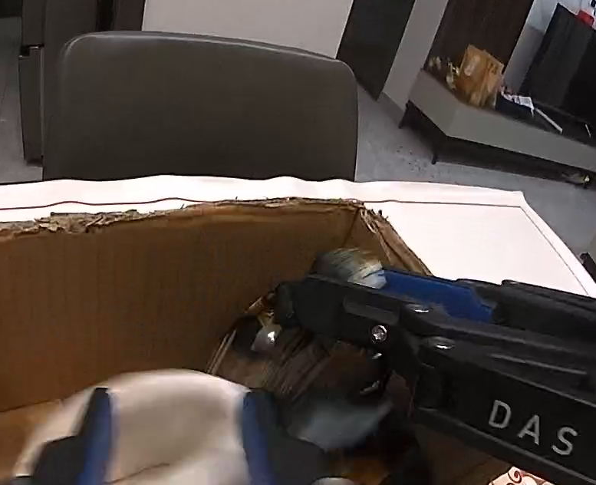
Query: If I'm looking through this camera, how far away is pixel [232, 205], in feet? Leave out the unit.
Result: 0.7
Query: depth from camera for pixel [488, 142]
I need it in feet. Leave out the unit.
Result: 8.2
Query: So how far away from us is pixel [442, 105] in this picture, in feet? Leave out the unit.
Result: 7.7
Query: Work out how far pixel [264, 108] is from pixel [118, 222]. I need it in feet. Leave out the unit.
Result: 1.3
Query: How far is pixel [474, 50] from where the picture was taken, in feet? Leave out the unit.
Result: 7.5
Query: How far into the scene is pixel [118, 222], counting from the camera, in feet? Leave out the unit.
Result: 0.6
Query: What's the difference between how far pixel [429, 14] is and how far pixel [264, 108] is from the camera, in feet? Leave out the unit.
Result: 6.1
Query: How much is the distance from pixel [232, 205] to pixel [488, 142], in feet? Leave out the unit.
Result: 8.5
